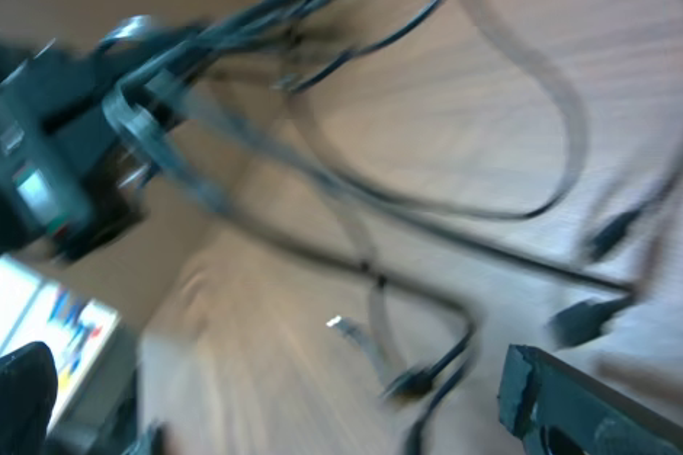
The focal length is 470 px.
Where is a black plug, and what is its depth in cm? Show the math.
Location: (608, 237)
Endpoints: (586, 257), (642, 208)
Span in pixels = √((642 - 586)² + (257 - 208)²) = 74 px
True span ≈ 3.4 cm
Distance = focal length · true span / span in pixels = 470 · 3.4 / 74 = 21.6 cm
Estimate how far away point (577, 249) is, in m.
0.239
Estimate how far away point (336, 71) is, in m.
0.765
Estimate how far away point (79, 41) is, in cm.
87.0
